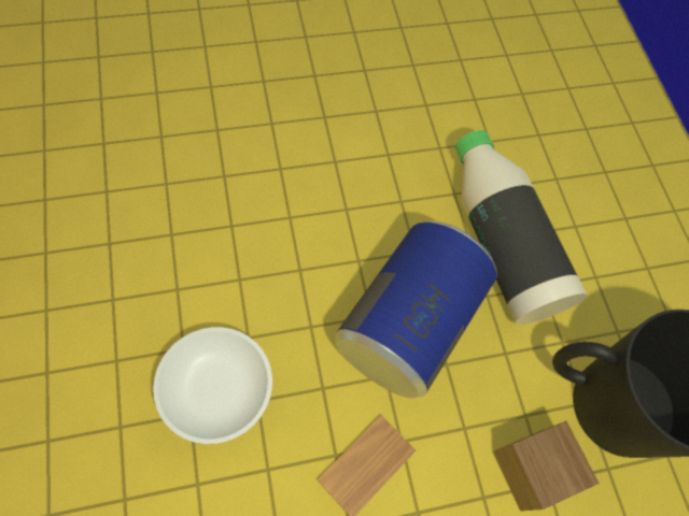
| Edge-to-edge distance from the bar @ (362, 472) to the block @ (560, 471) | 0.056 metres |
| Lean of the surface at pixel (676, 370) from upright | 5° |
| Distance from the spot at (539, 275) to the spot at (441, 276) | 0.081 metres |
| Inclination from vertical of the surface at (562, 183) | 90° |
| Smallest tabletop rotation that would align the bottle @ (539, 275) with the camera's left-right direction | 72° |
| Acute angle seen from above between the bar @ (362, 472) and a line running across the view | 45° |
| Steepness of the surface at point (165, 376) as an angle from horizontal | 56° |
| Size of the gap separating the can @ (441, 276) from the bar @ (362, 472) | 0.017 metres |
